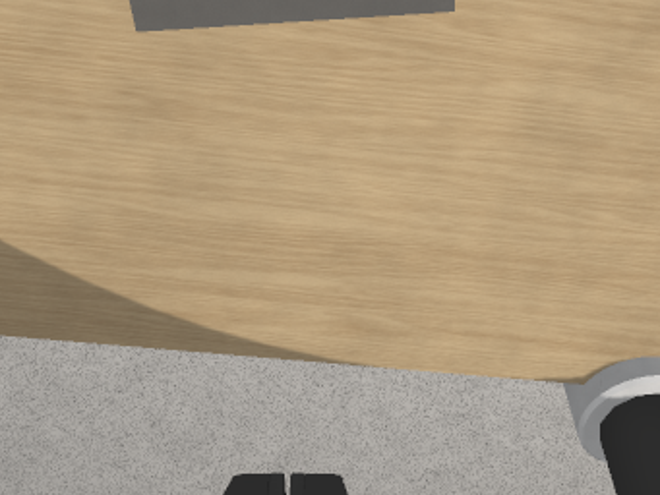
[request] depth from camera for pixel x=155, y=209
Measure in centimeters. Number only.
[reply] 48.9
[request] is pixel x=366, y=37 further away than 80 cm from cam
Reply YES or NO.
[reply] NO
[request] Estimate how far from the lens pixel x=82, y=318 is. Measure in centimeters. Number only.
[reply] 53.8
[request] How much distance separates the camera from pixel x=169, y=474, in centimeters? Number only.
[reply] 202.6
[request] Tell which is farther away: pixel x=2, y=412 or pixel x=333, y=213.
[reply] pixel x=2, y=412
